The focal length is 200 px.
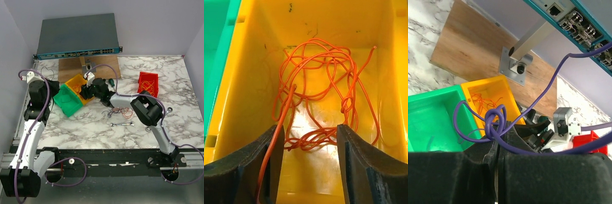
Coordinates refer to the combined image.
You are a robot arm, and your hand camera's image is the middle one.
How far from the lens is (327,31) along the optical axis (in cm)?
18.6

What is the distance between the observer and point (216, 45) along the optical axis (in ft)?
0.769

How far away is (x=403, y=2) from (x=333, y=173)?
0.140 metres

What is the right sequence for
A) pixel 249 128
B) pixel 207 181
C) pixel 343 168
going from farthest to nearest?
pixel 249 128 → pixel 343 168 → pixel 207 181

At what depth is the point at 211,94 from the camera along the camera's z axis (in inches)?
5.30

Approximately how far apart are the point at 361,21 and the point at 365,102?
0.233 feet

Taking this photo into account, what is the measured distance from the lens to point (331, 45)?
0.199m

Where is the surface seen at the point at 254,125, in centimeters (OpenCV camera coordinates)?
(-4.0, 1.8, 15.8)

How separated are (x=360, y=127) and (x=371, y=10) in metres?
0.098

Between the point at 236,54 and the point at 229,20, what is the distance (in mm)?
34

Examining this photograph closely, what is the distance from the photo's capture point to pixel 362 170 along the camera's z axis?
69 millimetres

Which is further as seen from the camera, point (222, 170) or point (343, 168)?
point (343, 168)

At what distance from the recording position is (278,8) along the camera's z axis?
0.545 ft

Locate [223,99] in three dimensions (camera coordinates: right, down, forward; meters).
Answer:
(-0.052, -0.002, 0.129)

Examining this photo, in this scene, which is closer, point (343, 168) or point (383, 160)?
point (383, 160)

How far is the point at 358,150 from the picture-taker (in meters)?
0.091

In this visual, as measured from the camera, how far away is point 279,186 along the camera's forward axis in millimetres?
178
